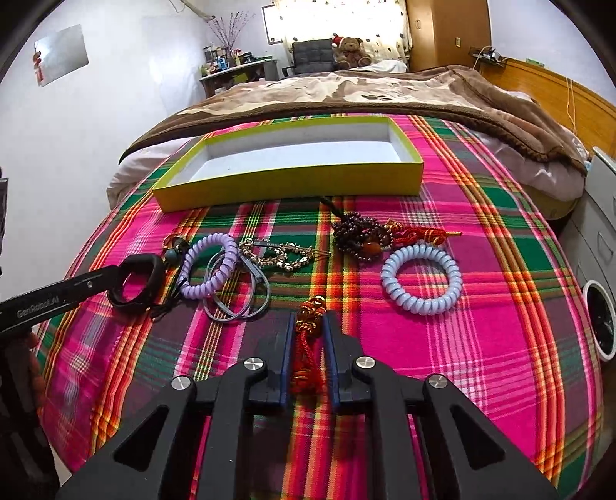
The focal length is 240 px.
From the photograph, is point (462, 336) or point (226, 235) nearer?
point (462, 336)

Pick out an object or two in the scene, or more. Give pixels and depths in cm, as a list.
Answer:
- red tassel charm (311, 339): 12.1 cm

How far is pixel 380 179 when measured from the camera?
0.186 meters

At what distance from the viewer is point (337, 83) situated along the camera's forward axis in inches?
39.77

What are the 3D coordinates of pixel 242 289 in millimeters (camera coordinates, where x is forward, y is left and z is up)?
(154, 42, -21)

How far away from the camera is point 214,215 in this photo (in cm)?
21.5

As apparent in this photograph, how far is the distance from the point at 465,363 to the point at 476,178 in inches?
8.17

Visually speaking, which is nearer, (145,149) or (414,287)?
(414,287)

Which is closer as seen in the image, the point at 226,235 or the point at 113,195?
the point at 226,235

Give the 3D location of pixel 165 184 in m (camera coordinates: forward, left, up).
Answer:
(0.239, 0.168, 0.088)

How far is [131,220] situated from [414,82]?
1.526 meters

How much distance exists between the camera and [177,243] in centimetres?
18.1

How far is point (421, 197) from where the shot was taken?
0.192 metres

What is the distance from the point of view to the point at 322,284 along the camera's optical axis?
14.8 centimetres

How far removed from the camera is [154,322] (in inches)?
5.59

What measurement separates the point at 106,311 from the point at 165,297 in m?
0.073

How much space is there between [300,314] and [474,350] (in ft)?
0.340

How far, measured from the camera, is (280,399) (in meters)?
0.065
